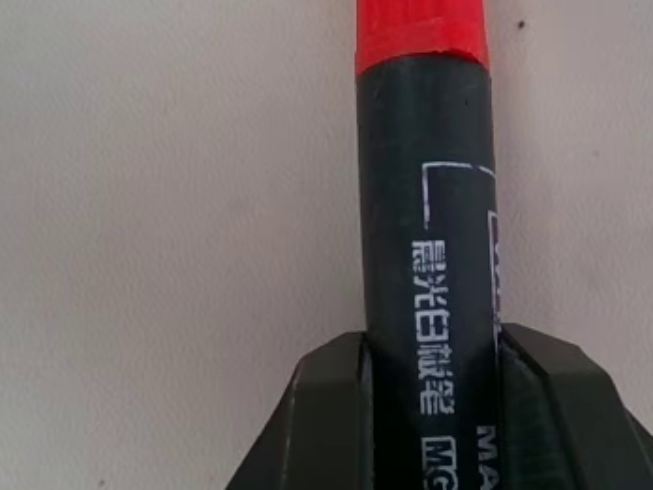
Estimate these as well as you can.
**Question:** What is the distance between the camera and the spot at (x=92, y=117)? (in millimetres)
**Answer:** Its depth is about 113 mm.

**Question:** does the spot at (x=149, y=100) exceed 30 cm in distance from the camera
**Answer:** No.

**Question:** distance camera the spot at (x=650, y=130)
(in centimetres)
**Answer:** Depth: 10.5 cm.

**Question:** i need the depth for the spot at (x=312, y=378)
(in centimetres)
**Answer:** 7.8 cm.

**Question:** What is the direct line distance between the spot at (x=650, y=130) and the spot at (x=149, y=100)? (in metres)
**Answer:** It's about 0.073 m.

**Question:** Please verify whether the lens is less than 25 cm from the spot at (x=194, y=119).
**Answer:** Yes.

